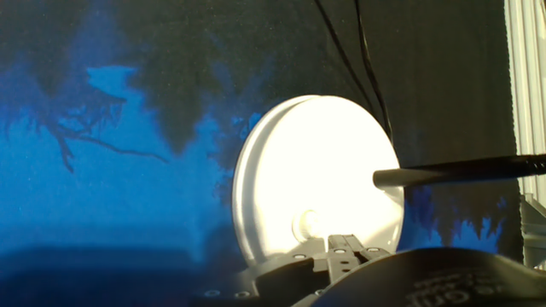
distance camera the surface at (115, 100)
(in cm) 19.7
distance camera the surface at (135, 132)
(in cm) 20.2
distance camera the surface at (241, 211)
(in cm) 22.8
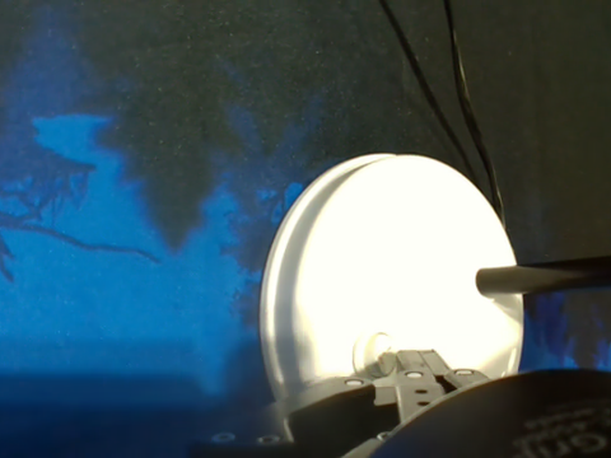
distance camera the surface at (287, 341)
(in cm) 21.5
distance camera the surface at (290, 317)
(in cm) 21.4
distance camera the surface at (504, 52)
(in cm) 33.7
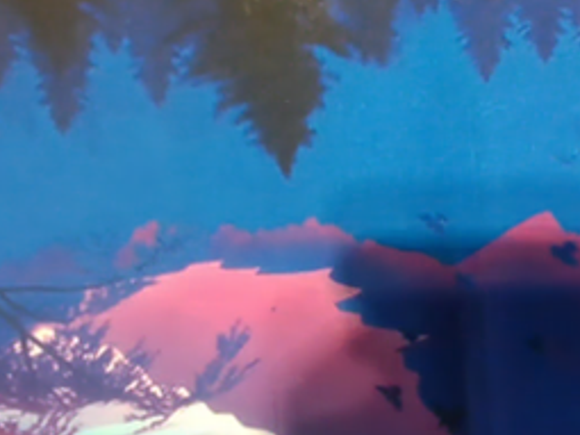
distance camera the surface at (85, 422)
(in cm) 43.6
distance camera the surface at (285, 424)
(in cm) 43.3
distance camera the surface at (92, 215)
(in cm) 42.3
